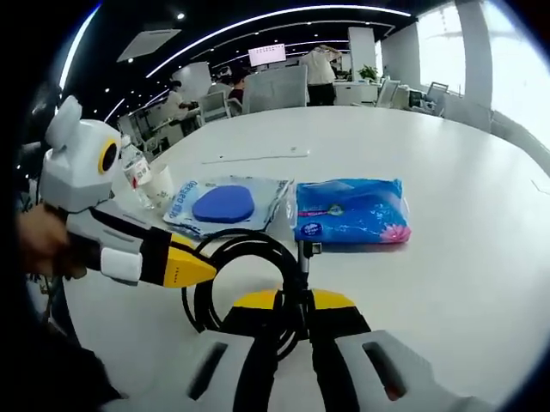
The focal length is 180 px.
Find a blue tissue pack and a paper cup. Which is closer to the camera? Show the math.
Blue tissue pack: pixel (351, 210), depth ≈ 20.6 cm
Paper cup: pixel (159, 189), depth ≈ 26.8 cm
Depths: 20.6 < 26.8
Closer to the camera: blue tissue pack
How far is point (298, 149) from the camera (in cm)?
41.6
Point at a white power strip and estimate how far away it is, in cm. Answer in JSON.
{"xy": [258, 156], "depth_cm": 41.9}
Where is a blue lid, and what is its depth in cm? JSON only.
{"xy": [225, 204], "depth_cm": 27.0}
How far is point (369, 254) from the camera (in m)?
0.19
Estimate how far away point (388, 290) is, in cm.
15.1
